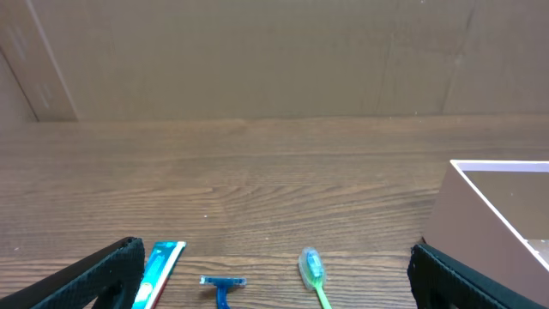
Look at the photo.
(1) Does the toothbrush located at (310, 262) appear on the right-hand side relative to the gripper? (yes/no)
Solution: yes
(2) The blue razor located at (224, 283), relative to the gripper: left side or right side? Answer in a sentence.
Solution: To bring the tool in line with the blue razor located at (224, 283), nudge it left.
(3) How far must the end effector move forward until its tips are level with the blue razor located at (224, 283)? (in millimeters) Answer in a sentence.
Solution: Depth-wise, along the approach, the blue razor located at (224, 283) lies in front of the fingers by 105 mm.
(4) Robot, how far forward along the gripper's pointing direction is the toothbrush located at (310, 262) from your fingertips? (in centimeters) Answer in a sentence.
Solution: Moving straight along its axis, the tool tip reaches the level of the toothbrush located at (310, 262) after 12.0 cm.
